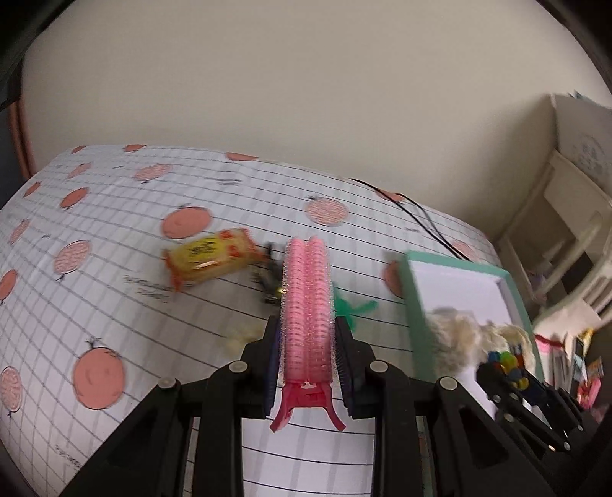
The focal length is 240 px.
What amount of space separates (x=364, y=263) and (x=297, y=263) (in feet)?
0.528

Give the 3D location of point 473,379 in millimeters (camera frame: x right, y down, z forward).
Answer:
(186, 128, 187)

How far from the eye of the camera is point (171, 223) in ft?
0.846

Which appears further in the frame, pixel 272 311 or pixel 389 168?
pixel 389 168

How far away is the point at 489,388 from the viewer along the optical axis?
118mm

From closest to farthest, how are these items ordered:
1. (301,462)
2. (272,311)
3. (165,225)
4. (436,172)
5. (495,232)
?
1. (301,462)
2. (272,311)
3. (165,225)
4. (436,172)
5. (495,232)

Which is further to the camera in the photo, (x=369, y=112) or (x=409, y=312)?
(x=369, y=112)

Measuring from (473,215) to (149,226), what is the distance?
616 millimetres

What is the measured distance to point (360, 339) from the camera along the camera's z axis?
0.683 feet

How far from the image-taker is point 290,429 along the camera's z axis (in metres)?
0.146

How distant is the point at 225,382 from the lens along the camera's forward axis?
0.066 metres

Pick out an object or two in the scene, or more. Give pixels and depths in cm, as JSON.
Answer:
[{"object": "yellow snack packet", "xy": [210, 261], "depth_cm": 20.7}, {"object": "pink velcro hair-roller clip", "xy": [306, 306], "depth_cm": 11.9}]

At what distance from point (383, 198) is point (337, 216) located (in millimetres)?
123

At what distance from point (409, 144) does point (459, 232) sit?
0.193 m

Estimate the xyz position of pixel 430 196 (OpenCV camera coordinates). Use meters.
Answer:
(0.263, -0.142, 0.433)

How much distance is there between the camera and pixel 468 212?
1.413 feet

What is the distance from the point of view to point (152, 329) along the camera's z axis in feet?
0.564

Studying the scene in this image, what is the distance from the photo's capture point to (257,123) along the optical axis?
0.386 m
